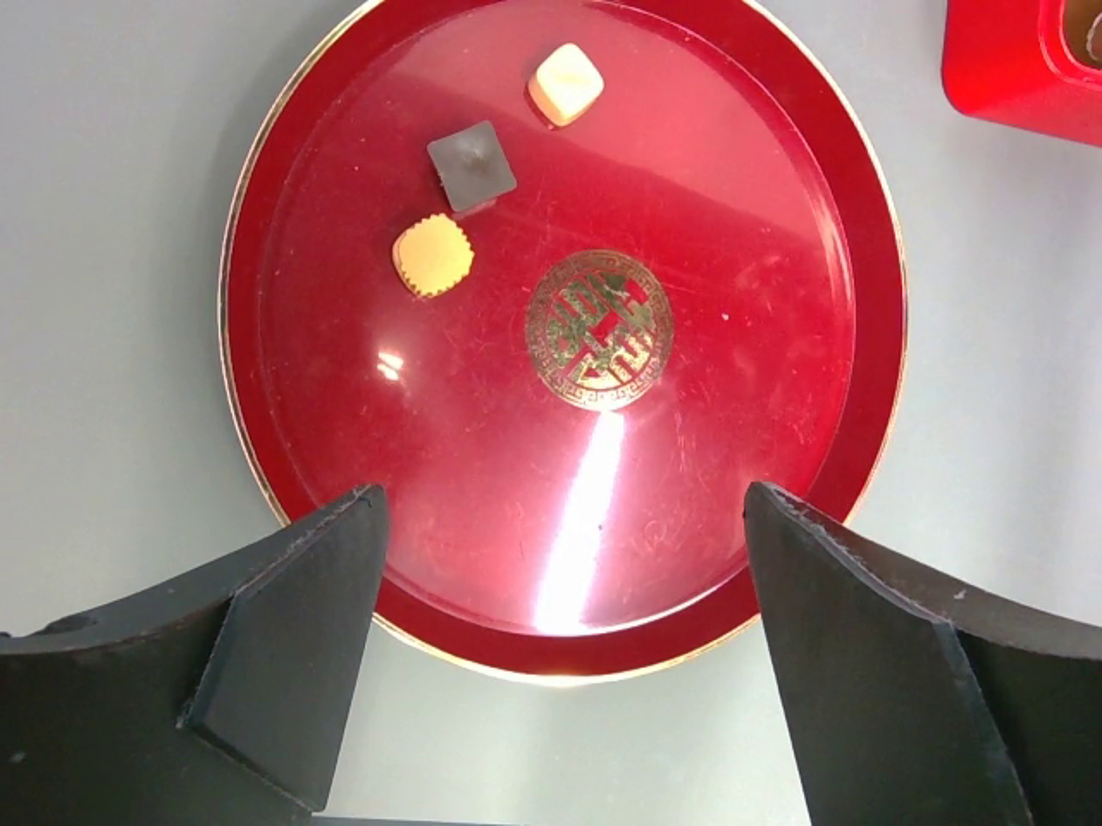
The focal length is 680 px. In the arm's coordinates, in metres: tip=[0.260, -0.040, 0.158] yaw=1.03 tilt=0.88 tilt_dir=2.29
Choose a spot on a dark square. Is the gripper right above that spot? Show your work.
Dark square: pixel (469, 159)
Where the gripper would land: (451, 445)
Gap right in the picture ≈ 0.004 m
Gap up in the picture ≈ 0.111 m
Picture right, in the arm's axes = (cos(yaw), sin(yaw)) = (cos(1.03), sin(1.03)) = (0.515, 0.857)
Picture up, in the arm's axes = (-sin(yaw), cos(yaw)) = (-0.857, 0.515)
Move = gap right · picture right + gap up · picture up = 0.004 · (0.515, 0.857) + 0.111 · (-0.857, 0.515) = (-0.093, 0.061) m
Target = tip + move = (0.260, -0.040) + (-0.093, 0.061) = (0.167, 0.021) m
Length of the move = √((-0.093)² + 0.061²) = 0.111 m
Lined up (within 0.02 m)? 0.111 ≥ 0.02, so no
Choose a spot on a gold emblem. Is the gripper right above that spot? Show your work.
Gold emblem: pixel (598, 327)
Where the gripper would land: (451, 445)
Gap right in the picture ≈ 0.065 m
Gap up in the picture ≈ 0.049 m
Picture right, in the arm's axes = (cos(yaw), sin(yaw)) = (cos(1.03), sin(1.03)) = (0.515, 0.857)
Picture up, in the arm's axes = (-sin(yaw), cos(yaw)) = (-0.857, 0.515)
Move = gap right · picture right + gap up · picture up = 0.065 · (0.515, 0.857) + 0.049 · (-0.857, 0.515) = (-0.009, 0.081) m
Target = tip + move = (0.260, -0.040) + (-0.009, 0.081) = (0.251, 0.041) m
Length of the move = √((-0.009)² + 0.081²) = 0.081 m
Lined up (within 0.02 m)? 0.081 ≥ 0.02, so no
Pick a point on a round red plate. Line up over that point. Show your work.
Round red plate: pixel (698, 231)
Where the gripper would land: (451, 445)
Gap right in the picture ≈ 0.114 m
Gap up in the picture ≈ 0.095 m
Picture right, in the arm's axes = (cos(yaw), sin(yaw)) = (cos(1.03), sin(1.03)) = (0.515, 0.857)
Picture up, in the arm's axes = (-sin(yaw), cos(yaw)) = (-0.857, 0.515)
Move = gap right · picture right + gap up · picture up = 0.114 · (0.515, 0.857) + 0.095 · (-0.857, 0.515) = (-0.023, 0.147) m
Target = tip + move = (0.260, -0.040) + (-0.023, 0.147) = (0.237, 0.107) m
Length of the move = √((-0.023)² + 0.147²) = 0.149 m
Lined up to begin with (within 0.02 m)? 0.149 ≥ 0.02, so no
